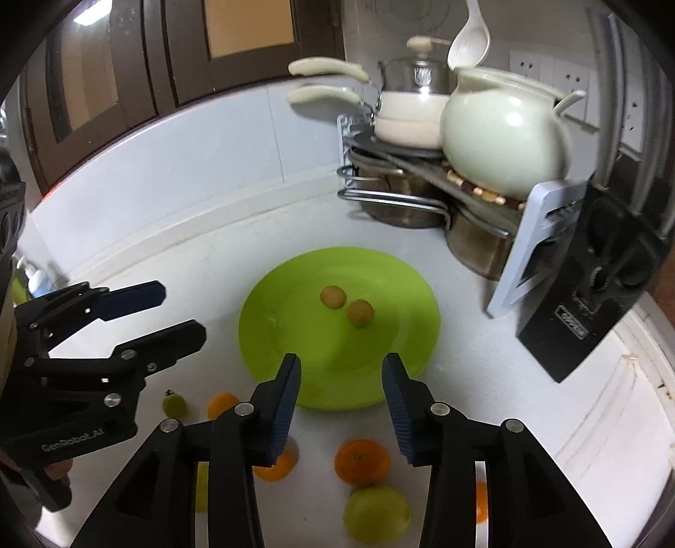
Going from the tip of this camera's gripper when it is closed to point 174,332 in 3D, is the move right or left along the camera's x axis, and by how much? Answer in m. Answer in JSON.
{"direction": "left", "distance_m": 0.083}

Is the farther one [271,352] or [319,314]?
[319,314]

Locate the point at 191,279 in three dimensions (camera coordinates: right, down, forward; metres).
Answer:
(-0.240, -0.016, 0.365)

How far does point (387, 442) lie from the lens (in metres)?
0.19

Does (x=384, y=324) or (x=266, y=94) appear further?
(x=266, y=94)

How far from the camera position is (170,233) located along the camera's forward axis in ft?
1.39

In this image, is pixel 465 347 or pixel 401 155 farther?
pixel 401 155

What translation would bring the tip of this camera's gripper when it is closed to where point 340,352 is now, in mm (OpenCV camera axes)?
(-3, 26, 127)

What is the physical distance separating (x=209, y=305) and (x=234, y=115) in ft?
1.08

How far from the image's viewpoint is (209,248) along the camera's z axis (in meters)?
0.42

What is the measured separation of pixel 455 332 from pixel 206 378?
0.28 metres

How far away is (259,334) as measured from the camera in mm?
267

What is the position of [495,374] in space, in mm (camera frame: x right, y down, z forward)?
(158, 87, 224)

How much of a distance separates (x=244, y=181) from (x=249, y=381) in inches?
14.89

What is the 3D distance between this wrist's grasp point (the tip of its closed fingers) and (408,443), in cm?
6.3

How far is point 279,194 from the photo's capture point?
48.1 centimetres

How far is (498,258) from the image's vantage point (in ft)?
0.94

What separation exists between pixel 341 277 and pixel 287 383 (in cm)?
24.2

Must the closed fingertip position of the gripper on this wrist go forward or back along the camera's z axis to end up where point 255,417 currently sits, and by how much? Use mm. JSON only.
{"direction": "back", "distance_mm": 55}

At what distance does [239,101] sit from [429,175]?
0.35 metres

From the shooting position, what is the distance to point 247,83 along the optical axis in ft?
1.19

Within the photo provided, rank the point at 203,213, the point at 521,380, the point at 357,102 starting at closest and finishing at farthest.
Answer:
the point at 521,380 < the point at 357,102 < the point at 203,213

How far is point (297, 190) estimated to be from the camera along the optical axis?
0.49 meters

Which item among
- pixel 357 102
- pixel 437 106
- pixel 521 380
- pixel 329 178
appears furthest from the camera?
pixel 329 178

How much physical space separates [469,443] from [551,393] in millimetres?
240

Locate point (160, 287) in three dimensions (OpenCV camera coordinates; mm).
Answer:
(-127, -1, 149)

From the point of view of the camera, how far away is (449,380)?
228mm
